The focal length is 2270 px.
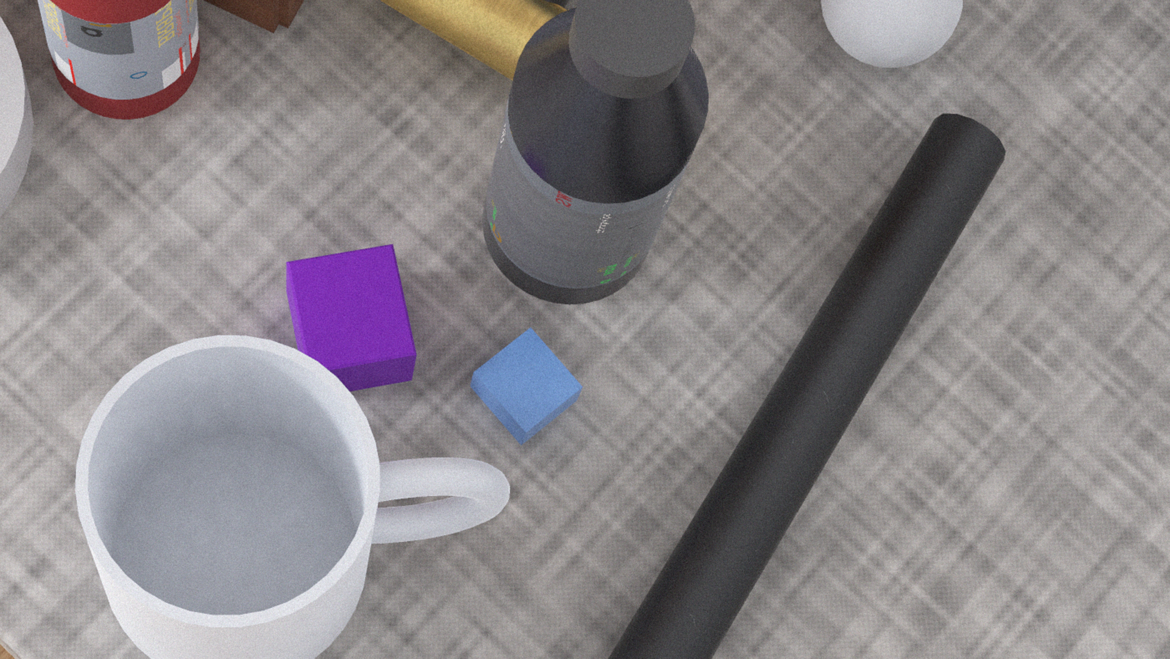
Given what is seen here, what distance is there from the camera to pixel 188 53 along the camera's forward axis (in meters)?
0.670

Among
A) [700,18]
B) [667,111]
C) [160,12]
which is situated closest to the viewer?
[667,111]

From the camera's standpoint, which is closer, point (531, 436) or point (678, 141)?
point (678, 141)

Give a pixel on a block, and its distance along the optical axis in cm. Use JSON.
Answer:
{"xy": [526, 385], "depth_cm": 65.9}

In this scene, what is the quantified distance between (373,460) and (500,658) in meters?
0.101

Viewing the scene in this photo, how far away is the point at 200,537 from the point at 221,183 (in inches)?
4.32

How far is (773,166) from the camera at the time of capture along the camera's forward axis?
2.319 ft

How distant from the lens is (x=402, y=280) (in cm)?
68.0

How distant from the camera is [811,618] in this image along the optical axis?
0.663 metres

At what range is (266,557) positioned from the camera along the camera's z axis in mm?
644

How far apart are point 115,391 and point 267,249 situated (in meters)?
0.117

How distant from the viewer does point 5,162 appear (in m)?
0.650

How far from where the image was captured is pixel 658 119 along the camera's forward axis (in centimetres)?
58.0

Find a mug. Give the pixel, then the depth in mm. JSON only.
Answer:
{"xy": [250, 500], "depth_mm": 649}

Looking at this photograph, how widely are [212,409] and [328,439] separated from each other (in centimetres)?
3.5

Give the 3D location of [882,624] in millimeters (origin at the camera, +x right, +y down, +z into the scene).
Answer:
(87, 86, 665)

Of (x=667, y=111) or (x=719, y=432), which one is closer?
(x=667, y=111)

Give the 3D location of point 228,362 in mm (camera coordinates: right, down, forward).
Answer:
(-93, 9, 589)

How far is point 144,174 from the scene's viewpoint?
68.0cm
